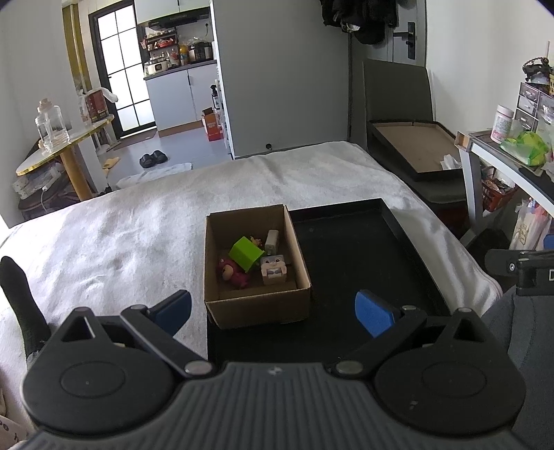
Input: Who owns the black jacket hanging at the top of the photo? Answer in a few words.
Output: can't tell from the photo
Input: What's the distance to pixel column 319, row 195 from the camera position? Give it in centimeters. Digits only.
Output: 66.0
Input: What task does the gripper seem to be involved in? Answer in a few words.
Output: picking or placing small items
Input: How far back from the lens is the cardboard box @ column 258, row 305? Give it in centimeters. Digits only.
Output: 33.7
Input: Looking at this photo, what's the depth of pixel column 458, row 275? Give it in centimeters. Digits only.
Output: 40.0
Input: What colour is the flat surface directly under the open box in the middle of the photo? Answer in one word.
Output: black
